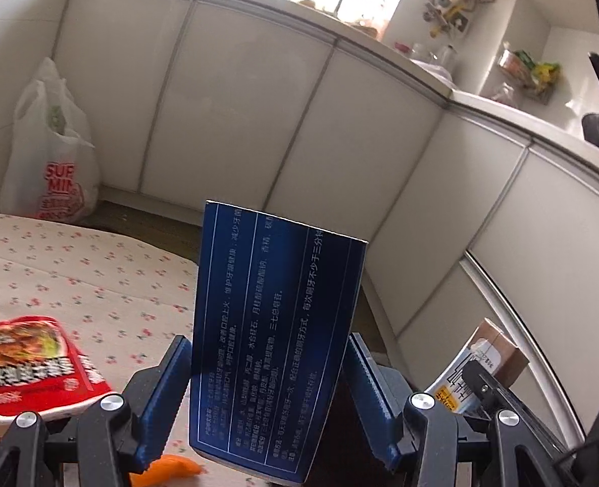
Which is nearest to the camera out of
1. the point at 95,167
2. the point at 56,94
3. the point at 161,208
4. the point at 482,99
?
the point at 56,94

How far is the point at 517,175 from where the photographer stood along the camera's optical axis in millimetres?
565

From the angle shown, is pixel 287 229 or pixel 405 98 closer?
pixel 287 229

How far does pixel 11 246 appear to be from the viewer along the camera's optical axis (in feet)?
1.009

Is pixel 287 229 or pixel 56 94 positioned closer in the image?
pixel 287 229

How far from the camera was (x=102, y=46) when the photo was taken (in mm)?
610

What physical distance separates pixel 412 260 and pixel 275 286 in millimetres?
831

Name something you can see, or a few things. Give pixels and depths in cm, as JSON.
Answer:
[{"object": "red snack packet", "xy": [32, 370], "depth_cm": 15.6}, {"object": "tall dark blue box", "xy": [274, 329], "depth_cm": 10.1}, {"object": "floral tablecloth", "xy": [21, 264], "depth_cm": 29.6}, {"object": "carton", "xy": [487, 344], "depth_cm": 20.5}, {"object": "white plastic bag", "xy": [49, 152], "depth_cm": 56.8}]

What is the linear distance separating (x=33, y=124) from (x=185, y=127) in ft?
1.413

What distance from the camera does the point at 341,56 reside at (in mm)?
750

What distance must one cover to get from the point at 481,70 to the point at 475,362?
1.384 metres

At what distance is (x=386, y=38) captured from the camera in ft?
3.840

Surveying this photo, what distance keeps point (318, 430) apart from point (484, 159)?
79.1 cm

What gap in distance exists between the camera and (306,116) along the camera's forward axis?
83.6 centimetres

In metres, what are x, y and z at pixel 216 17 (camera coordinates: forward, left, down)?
(0.644, 0.198, -0.601)

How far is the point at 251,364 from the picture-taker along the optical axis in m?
0.104

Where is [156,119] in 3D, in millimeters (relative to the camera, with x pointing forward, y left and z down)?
(769, 394, -359)

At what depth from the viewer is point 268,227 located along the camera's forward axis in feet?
0.328
